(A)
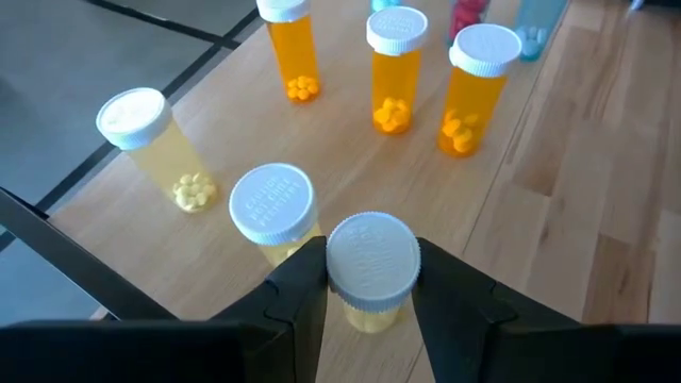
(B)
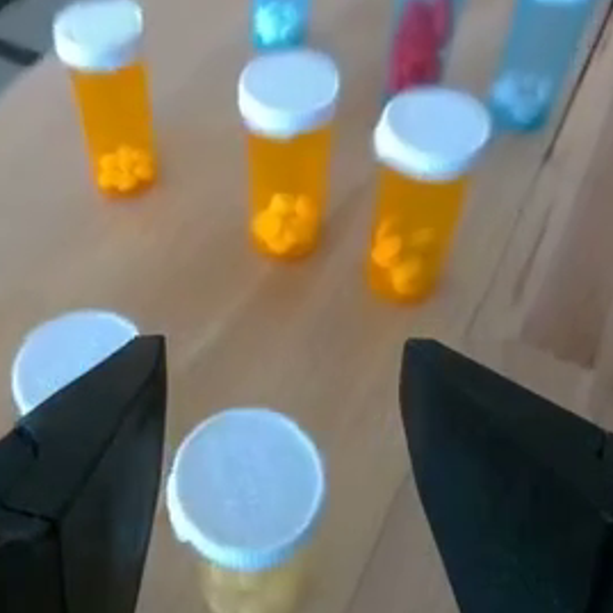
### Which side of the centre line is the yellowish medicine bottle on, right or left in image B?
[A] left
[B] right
[B] right

